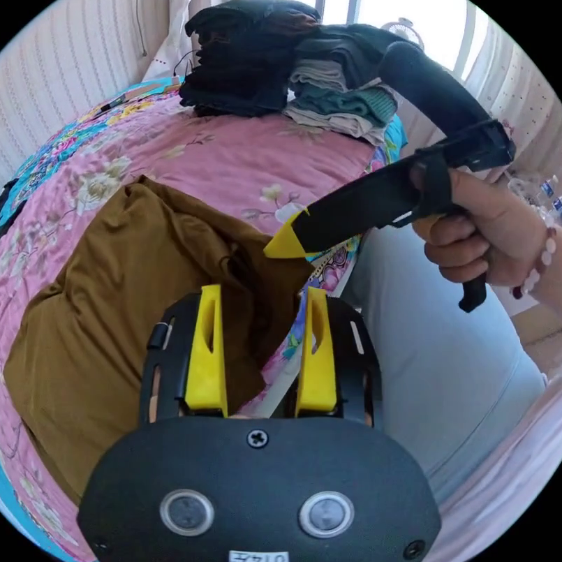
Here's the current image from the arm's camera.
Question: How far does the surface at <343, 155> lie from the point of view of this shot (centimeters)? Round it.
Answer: 38 cm

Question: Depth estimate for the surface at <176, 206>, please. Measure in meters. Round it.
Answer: 0.24 m

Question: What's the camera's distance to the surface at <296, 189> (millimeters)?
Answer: 302 mm

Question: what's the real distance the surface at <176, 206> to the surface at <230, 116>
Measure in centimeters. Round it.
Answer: 41 cm

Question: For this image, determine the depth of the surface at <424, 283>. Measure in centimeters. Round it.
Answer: 22 cm

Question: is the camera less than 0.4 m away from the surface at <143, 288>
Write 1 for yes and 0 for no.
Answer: 1

